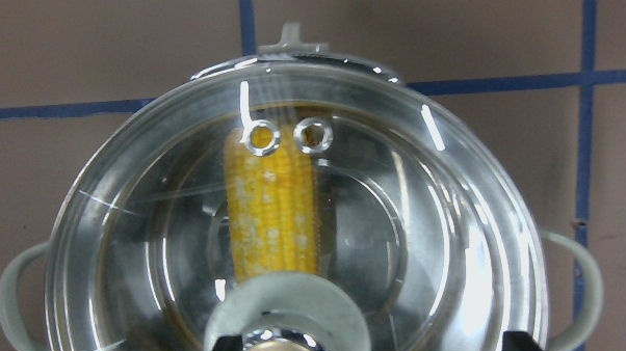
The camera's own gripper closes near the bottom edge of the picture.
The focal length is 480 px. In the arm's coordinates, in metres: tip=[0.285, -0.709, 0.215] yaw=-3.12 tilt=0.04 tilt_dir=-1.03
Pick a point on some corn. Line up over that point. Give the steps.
Corn: at (274, 223)
Going straight down, the gripper lands at: (358, 238)
Error right in the picture ≈ -0.046 m
Error up in the picture ≈ 0.024 m
Picture right, in the arm's axes = (cos(yaw), sin(yaw)) = (cos(-3.12), sin(-3.12)) = (-1.000, -0.022)
Picture up, in the arm's axes = (-sin(yaw), cos(yaw)) = (0.022, -1.000)
Move = error right × picture right + error up × picture up = -0.046 × (-1.000, -0.022) + 0.024 × (0.022, -1.000) = (0.047, -0.023) m
Target = tip + move = (0.285, -0.709) + (0.047, -0.023) = (0.332, -0.732) m
Length of the move = √(0.047² + (-0.023)²) = 0.052 m
Lined up before the move (within 0.02 m)? 0.052 ≥ 0.02, so no
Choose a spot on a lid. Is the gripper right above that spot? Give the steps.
Lid: at (283, 163)
Going straight down, the gripper lands at: (358, 238)
Error right in the picture ≈ -0.041 m
Error up in the picture ≈ 0.057 m
Picture right, in the arm's axes = (cos(yaw), sin(yaw)) = (cos(-3.12), sin(-3.12)) = (-1.000, -0.022)
Picture up, in the arm's axes = (-sin(yaw), cos(yaw)) = (0.022, -1.000)
Move = error right × picture right + error up × picture up = -0.041 × (-1.000, -0.022) + 0.057 × (0.022, -1.000) = (0.042, -0.056) m
Target = tip + move = (0.285, -0.709) + (0.042, -0.056) = (0.327, -0.765) m
Length of the move = √(0.042² + (-0.056)²) = 0.070 m
Lined up (within 0.02 m)? 0.070 ≥ 0.02, so no
